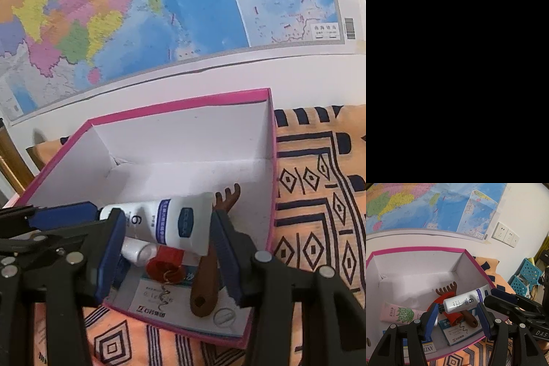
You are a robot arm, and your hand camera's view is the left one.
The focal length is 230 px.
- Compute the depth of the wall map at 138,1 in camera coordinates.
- 9.3 inches
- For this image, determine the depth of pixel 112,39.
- 11.6 inches
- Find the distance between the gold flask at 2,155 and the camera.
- 15.9 inches
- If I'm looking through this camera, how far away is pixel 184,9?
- 9.1 inches
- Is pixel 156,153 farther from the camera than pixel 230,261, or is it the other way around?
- pixel 156,153
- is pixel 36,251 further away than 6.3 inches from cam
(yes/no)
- no
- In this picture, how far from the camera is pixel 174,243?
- 5.4 inches
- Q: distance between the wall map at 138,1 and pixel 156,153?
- 9.4 inches
